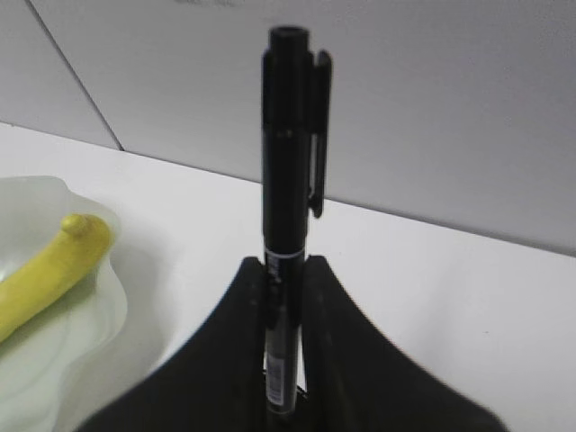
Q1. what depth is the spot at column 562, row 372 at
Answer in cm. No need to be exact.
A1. The spot at column 562, row 372 sits about 25 cm away.

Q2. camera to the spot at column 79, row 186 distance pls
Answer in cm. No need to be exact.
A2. The spot at column 79, row 186 sits about 38 cm away.

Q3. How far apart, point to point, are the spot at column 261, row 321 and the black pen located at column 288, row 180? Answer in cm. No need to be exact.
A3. That's roughly 3 cm.

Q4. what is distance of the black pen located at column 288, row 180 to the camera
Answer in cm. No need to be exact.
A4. Approximately 9 cm.

